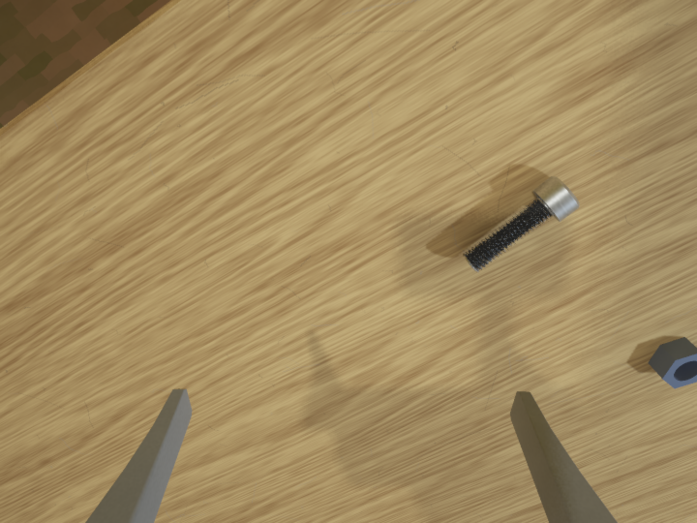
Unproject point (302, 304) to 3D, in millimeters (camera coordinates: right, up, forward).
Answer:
(-24, -22, 236)

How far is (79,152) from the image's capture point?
0.186 meters

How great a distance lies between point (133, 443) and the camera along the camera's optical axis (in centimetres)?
28.0

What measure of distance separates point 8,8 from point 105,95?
27.45 inches

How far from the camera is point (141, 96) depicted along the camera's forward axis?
177mm

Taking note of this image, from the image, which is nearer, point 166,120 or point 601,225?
point 166,120

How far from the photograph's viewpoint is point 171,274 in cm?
22.0

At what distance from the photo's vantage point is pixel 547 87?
189 millimetres

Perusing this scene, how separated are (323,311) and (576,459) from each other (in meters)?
0.230

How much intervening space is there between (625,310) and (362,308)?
0.492 ft

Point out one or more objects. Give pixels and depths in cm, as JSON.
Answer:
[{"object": "bolt", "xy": [544, 206], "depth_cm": 20.5}, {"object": "nut", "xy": [673, 358], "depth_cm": 26.5}]

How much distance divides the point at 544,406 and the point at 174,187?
25.7 cm

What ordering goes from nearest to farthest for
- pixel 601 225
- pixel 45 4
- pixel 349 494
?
pixel 601 225 < pixel 349 494 < pixel 45 4

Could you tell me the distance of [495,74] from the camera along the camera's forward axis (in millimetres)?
185

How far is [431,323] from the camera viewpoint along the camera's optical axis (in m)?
0.251

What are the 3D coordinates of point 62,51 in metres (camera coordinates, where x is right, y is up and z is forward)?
(-0.435, 0.319, 0.697)

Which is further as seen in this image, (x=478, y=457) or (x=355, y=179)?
(x=478, y=457)

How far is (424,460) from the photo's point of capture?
0.315m
